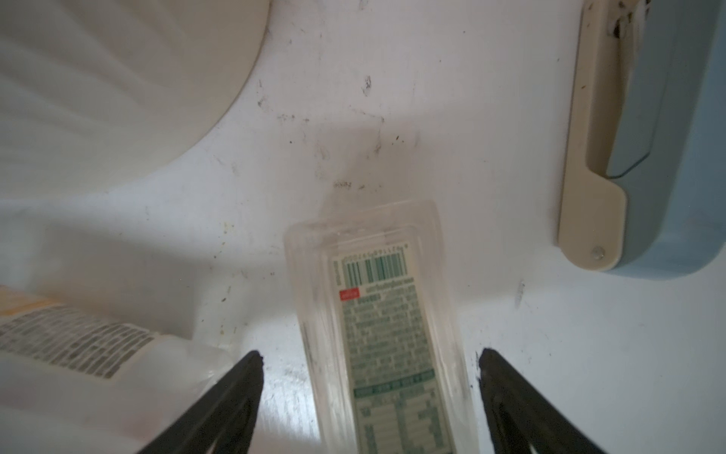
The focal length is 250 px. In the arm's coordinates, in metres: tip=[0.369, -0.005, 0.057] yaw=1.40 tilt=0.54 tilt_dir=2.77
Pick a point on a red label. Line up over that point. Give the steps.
Red label: at (351, 294)
Where the gripper would land: (369, 365)
Offset right in the picture ≈ -0.008 m
Offset up in the picture ≈ 0.028 m
Picture right, in the arm's axes = (cos(yaw), sin(yaw)) = (cos(1.40), sin(1.40)) = (0.170, 0.985)
Picture up, in the arm's axes = (-sin(yaw), cos(yaw)) = (-0.985, 0.170)
Move = offset right × picture right + offset up × picture up = -0.008 × (0.170, 0.985) + 0.028 × (-0.985, 0.170) = (-0.029, -0.003) m
Goal = tip + move = (0.369, -0.005) + (-0.029, -0.003) = (0.340, -0.008) m
Length of the move = √((-0.029)² + (-0.003)²) = 0.029 m
Lined up already (within 0.02 m)? 0.029 ≥ 0.02, so no
